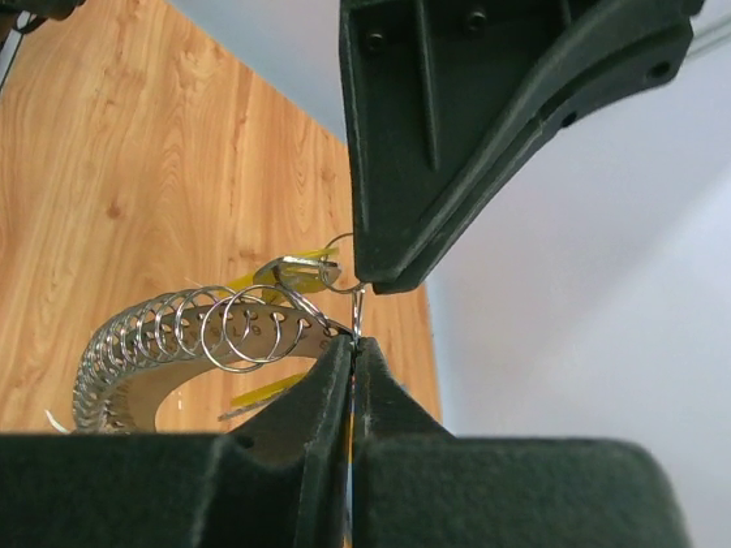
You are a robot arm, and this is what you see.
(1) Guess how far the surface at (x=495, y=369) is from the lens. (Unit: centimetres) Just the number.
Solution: 85.9
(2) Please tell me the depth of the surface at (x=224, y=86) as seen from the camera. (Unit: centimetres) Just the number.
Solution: 71.0
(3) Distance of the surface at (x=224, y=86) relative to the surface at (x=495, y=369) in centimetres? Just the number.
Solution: 61.3
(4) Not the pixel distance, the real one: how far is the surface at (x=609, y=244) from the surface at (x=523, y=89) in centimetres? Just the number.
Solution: 76.6
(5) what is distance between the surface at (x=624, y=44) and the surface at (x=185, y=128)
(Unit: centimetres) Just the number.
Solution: 57.1
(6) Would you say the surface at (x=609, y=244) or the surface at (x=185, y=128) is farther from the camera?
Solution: surface at (x=609, y=244)
